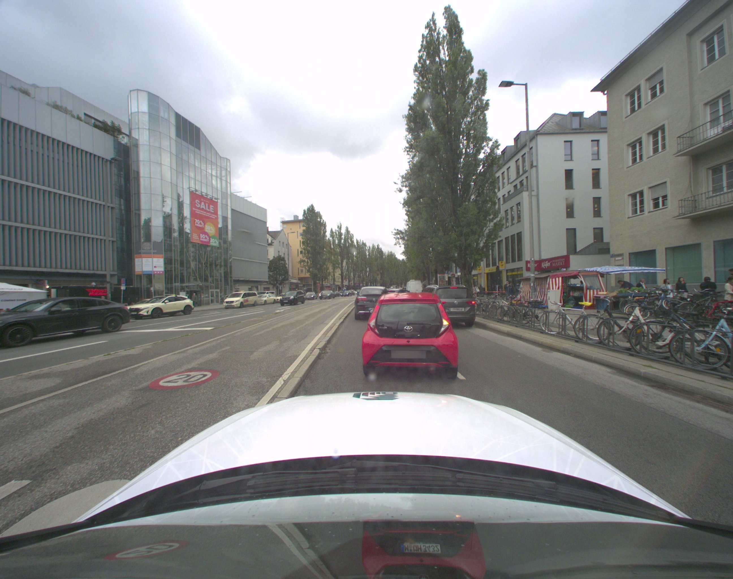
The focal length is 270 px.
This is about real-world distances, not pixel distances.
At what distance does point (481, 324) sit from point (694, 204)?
18236mm

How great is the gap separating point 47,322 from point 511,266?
39931 millimetres

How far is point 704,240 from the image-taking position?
54.7 feet

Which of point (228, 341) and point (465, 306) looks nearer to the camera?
point (228, 341)

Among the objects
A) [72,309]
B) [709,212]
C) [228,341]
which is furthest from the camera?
[709,212]

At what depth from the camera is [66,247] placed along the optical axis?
2856cm

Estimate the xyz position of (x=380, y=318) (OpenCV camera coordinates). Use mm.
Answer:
(438, 1533, 13899)

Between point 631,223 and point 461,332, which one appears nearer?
point 461,332

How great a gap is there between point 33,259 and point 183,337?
31197mm

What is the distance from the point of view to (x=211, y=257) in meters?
40.1

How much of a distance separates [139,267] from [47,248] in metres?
7.11

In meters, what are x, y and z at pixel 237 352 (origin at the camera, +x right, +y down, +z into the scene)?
(-3.12, 1.50, 6.38)

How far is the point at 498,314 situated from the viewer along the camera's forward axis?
433 inches

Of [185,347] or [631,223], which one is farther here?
[631,223]

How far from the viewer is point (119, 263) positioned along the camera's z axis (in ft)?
110

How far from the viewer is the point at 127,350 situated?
6.99 metres

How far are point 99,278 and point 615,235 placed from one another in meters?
52.6

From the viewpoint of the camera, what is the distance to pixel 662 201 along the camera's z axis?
19193 mm

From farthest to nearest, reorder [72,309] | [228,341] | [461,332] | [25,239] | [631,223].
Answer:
[25,239] → [631,223] → [72,309] → [461,332] → [228,341]

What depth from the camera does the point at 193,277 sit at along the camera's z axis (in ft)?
128

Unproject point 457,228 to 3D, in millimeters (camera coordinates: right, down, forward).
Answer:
(8847, -6005, 28080)

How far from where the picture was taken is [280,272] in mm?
79682

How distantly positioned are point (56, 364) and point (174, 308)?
17.1m
